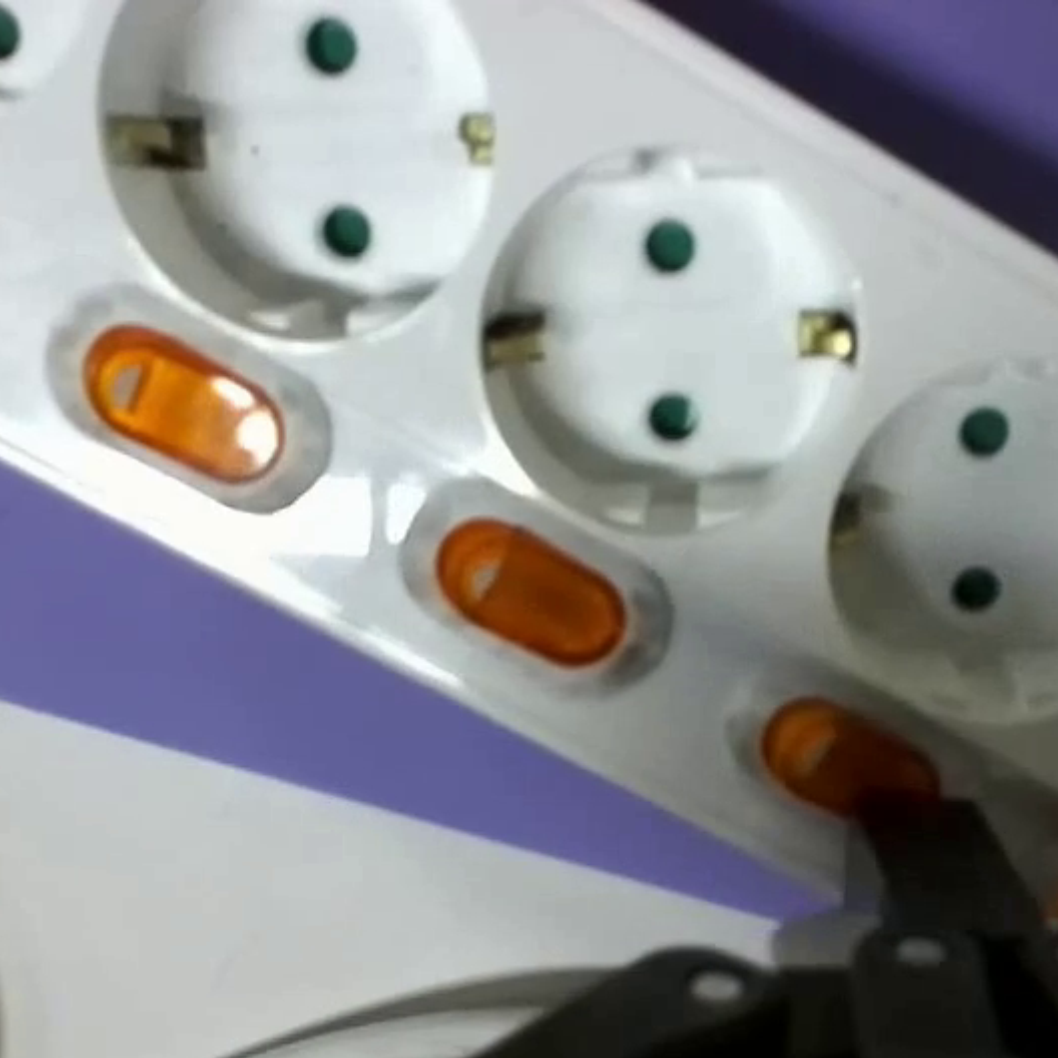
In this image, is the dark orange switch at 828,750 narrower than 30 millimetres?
Yes
